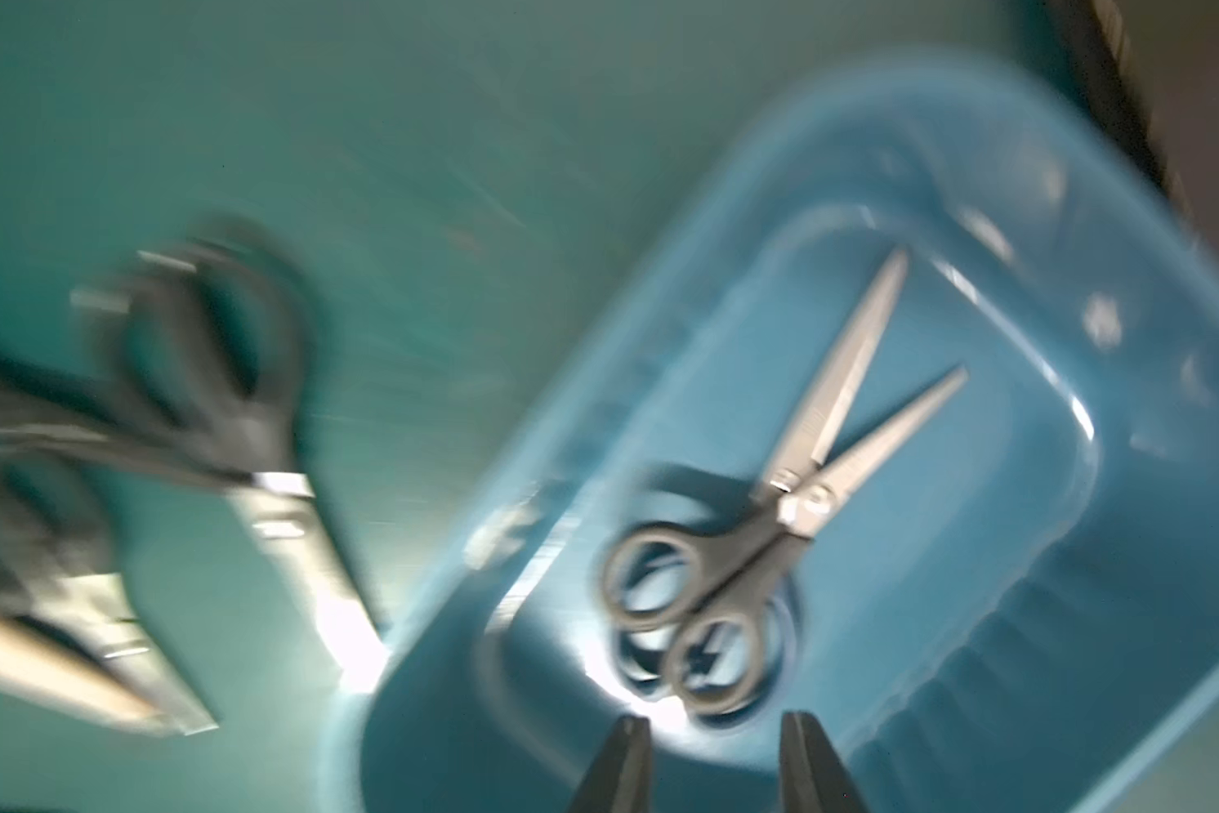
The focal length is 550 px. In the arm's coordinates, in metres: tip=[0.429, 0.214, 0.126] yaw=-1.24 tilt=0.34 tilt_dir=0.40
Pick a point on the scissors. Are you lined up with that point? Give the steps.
Scissors: pixel (740, 563)
Going straight down, the gripper lands at: (701, 575)
Error right in the picture ≈ 0.013 m
Error up in the picture ≈ 0.004 m
Picture right, in the arm's axes = (cos(yaw), sin(yaw)) = (cos(-1.24), sin(-1.24)) = (0.325, -0.946)
Picture up, in the arm's axes = (-sin(yaw), cos(yaw)) = (0.946, 0.325)
Move = error right * picture right + error up * picture up = 0.013 * (0.325, -0.946) + 0.004 * (0.946, 0.325) = (0.008, -0.011) m
New position = tip + move = (0.429, 0.214) + (0.008, -0.011) = (0.437, 0.203) m
Length of the move = sqrt(0.008^2 + (-0.011)^2) = 0.014 m
Lined up (within 0.02 m)? 0.014 < 0.02, so yes
